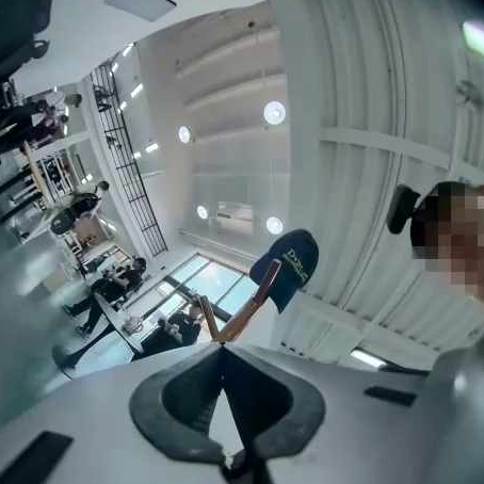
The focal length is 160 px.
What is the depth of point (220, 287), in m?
5.753
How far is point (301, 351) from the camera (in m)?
3.126
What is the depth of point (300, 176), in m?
1.210
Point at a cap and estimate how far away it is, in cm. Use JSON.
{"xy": [294, 248], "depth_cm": 38.3}
